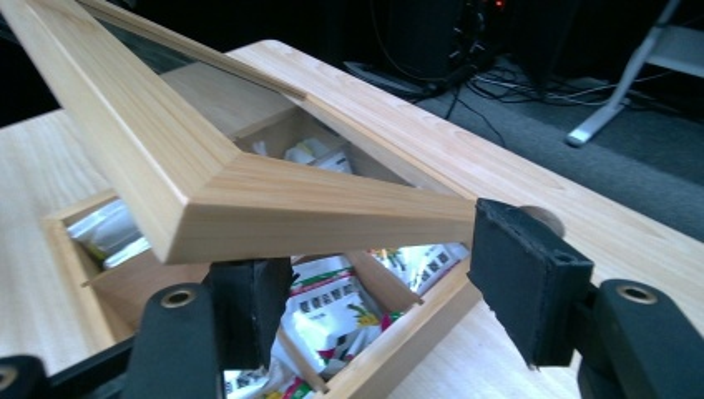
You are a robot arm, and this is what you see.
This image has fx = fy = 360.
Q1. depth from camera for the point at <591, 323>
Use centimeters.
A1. Depth: 6.5 centimeters.

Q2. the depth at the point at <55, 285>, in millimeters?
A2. About 296 millimeters.

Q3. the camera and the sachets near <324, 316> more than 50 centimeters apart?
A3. No.

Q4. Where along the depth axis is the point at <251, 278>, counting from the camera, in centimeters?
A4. Somewhere near 7.0 centimeters.

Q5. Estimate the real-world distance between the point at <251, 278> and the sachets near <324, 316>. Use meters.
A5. Approximately 0.151 meters.

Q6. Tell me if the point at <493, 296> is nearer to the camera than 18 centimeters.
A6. Yes.

